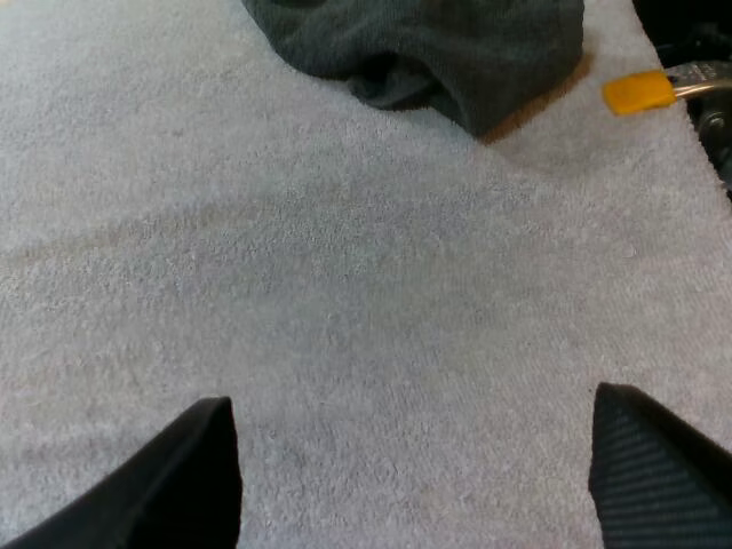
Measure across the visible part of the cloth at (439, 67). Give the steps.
Actual span ≈ 18.1 cm
Edges: (295, 67), (574, 67)
Span in the image = 574 − 295 = 279 px
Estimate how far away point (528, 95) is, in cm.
39.5
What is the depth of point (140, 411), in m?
0.326
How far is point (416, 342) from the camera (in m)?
0.323
